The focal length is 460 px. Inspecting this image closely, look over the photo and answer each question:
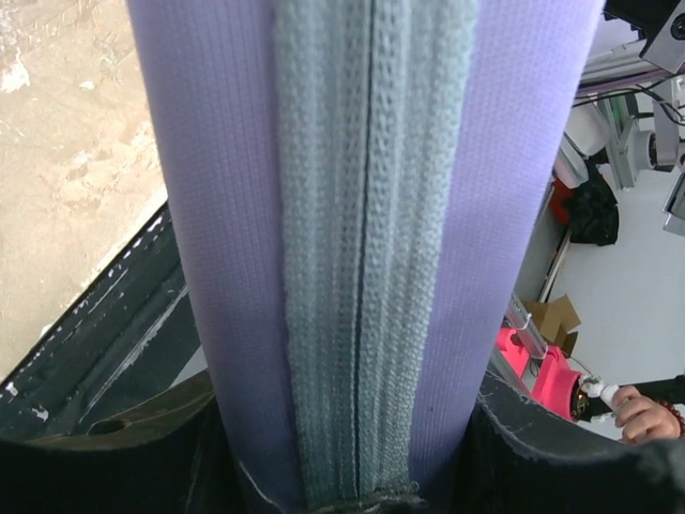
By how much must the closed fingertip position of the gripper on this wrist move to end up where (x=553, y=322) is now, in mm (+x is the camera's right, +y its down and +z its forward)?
(1086, 315, 2129)

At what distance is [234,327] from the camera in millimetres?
77

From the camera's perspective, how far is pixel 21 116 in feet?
1.226

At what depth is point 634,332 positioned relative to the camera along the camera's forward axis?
2.259 metres

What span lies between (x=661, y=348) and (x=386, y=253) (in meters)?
2.647

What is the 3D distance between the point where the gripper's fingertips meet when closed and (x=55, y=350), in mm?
344

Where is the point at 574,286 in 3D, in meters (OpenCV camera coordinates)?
(1.378, 0.175, 2.613)

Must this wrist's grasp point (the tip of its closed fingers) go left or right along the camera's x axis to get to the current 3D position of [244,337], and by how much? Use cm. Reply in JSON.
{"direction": "left", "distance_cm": 2.2}

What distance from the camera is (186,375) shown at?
126 millimetres

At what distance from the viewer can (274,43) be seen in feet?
0.202

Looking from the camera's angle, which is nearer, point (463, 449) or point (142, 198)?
point (463, 449)

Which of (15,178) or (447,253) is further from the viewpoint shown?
(15,178)

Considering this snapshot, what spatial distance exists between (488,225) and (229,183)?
0.039m

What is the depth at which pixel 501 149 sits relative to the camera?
6.5 cm

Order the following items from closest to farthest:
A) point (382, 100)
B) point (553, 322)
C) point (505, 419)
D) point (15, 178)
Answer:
point (382, 100)
point (505, 419)
point (15, 178)
point (553, 322)

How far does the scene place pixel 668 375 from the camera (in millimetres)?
2063

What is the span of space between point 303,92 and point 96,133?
0.408 m

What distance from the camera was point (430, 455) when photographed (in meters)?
0.088

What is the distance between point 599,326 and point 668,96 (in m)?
2.060

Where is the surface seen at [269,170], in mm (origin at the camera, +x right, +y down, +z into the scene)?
(-10, -12, 67)

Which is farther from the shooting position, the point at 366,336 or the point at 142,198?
the point at 142,198

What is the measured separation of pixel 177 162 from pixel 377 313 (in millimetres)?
37

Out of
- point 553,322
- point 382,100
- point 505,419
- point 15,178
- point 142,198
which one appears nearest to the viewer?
point 382,100

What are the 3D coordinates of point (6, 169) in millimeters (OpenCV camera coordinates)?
(-252, -66, 369)

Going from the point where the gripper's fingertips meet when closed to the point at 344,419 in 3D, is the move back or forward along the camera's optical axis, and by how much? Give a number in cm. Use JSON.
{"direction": "back", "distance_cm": 6.8}

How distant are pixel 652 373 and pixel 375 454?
2.586 meters

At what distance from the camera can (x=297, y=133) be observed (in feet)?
0.212
